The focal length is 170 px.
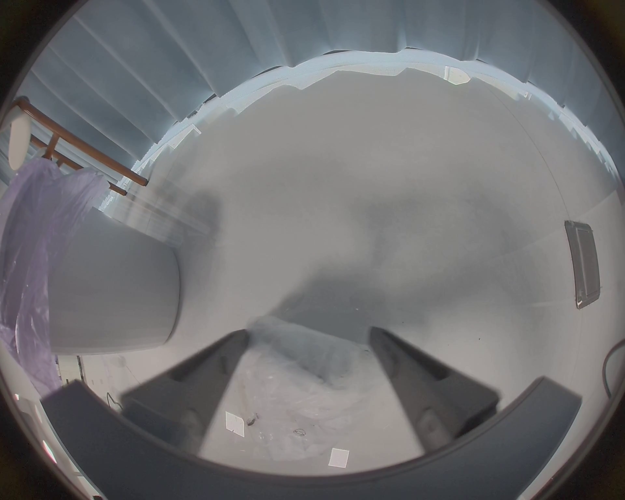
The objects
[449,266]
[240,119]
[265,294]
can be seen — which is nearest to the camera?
[449,266]

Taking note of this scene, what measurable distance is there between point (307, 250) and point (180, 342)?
23.0cm

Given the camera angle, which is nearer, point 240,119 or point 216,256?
point 216,256

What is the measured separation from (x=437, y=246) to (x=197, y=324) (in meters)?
0.290

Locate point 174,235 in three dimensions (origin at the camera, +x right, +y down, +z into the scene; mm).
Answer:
(-252, -29, 255)

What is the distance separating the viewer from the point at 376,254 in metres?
0.146

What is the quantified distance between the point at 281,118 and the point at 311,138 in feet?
0.353

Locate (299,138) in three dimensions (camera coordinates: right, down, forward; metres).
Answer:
(-0.019, -0.168, 0.223)

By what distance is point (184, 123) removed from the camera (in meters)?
0.399

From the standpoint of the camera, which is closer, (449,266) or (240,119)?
(449,266)

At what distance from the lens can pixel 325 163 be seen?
0.634 feet

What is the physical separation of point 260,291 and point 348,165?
173mm

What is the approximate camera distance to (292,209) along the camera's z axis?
187 millimetres

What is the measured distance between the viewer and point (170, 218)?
0.280 metres

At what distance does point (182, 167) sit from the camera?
33.8 centimetres

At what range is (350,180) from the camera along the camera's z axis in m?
0.176

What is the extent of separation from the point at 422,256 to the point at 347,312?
0.084 m

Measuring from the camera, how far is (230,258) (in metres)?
0.196

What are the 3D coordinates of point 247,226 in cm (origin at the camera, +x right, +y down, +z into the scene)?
(-8.1, -3.1, 20.1)

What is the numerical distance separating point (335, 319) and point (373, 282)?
4.7 cm

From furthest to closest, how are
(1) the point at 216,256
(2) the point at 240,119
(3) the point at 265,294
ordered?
(2) the point at 240,119 > (1) the point at 216,256 > (3) the point at 265,294

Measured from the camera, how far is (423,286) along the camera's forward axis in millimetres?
126
